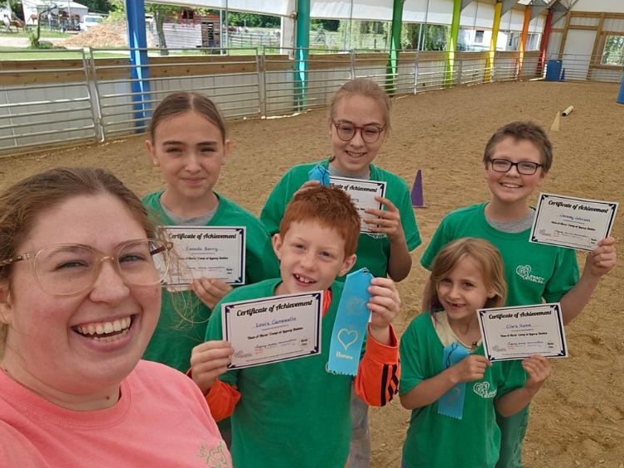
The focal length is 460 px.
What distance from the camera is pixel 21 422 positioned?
0.76 metres

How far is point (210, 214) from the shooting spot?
1853 millimetres

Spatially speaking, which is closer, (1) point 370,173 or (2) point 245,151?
(1) point 370,173

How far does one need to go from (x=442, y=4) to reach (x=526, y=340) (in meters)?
20.7

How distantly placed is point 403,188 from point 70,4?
882 centimetres

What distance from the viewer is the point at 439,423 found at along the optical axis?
1.80 meters

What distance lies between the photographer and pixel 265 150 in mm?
8862

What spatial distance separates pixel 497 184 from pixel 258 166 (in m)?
6.02

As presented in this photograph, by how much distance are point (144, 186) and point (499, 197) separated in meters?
5.52

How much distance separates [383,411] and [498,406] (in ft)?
3.87

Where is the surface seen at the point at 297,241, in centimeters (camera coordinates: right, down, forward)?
(-5, 2, 149)

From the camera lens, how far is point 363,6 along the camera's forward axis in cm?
1509

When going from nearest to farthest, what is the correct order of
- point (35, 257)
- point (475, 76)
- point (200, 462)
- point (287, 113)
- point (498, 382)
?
point (35, 257) < point (200, 462) < point (498, 382) < point (287, 113) < point (475, 76)

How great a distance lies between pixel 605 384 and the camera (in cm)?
324

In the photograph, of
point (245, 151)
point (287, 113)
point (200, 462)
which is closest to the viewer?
point (200, 462)

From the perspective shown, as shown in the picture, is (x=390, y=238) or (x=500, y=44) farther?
(x=500, y=44)

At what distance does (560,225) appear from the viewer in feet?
6.44

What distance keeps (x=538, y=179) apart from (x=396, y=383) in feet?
3.92

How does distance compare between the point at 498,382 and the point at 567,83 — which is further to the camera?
the point at 567,83

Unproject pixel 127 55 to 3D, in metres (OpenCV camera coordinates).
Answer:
(-3.89, -3.77, 9.86)

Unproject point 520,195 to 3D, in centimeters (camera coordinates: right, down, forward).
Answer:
(92, -17, 203)

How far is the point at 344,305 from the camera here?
1.40 m

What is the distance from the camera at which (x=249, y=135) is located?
10.1 meters
